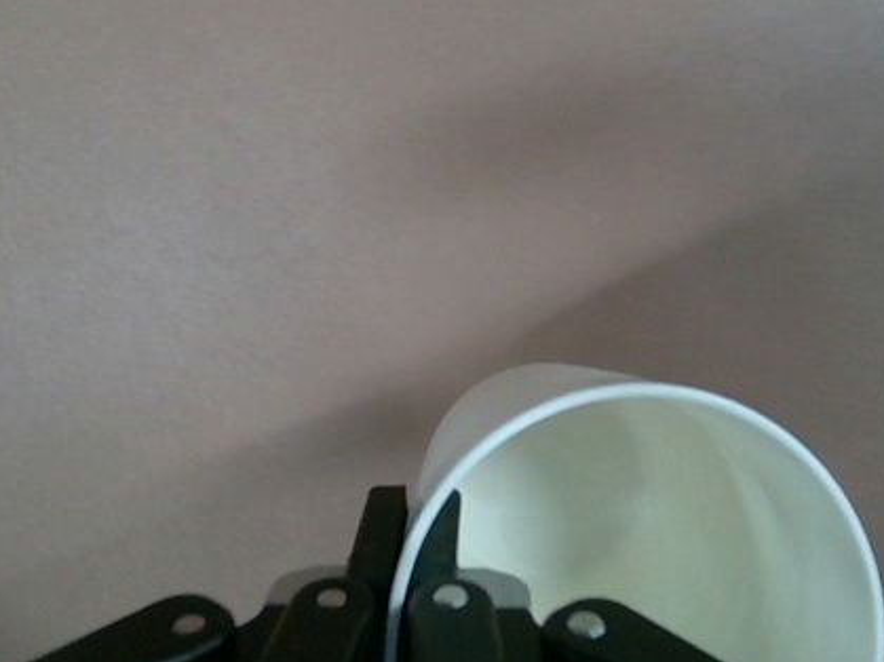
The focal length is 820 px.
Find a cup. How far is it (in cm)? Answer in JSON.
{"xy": [659, 498], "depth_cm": 19.9}
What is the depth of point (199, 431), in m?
0.26
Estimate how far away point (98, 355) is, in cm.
25.2
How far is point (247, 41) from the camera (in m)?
0.25
